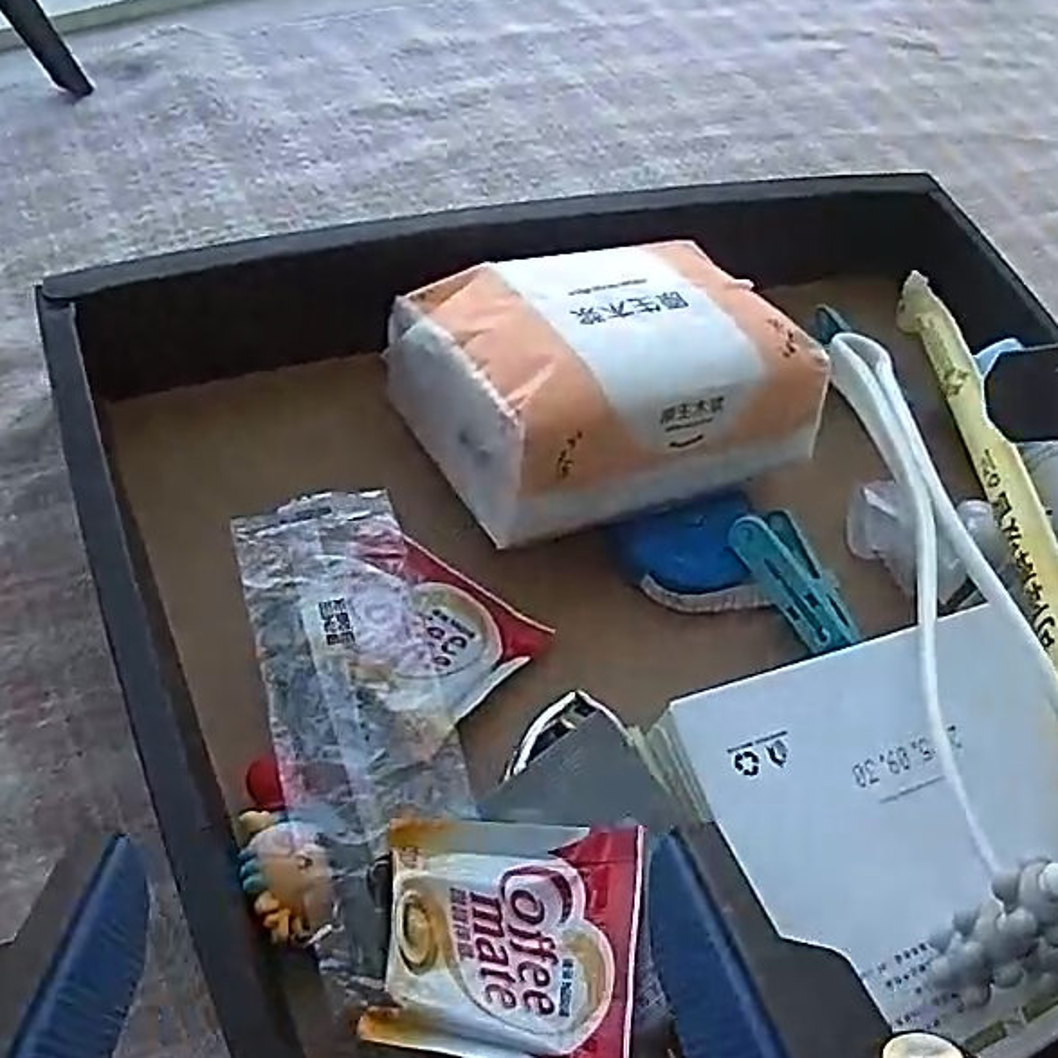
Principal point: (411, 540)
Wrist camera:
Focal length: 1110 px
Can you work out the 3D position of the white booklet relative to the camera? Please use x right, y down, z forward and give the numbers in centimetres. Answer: [11.1, 5.9, 25.3]
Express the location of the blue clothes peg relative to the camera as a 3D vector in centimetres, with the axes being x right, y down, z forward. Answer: [11.3, 0.5, 31.1]
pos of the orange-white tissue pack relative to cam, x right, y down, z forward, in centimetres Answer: [5.1, -4.1, 28.2]
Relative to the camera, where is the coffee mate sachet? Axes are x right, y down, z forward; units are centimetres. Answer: [2.4, 8.4, 22.9]
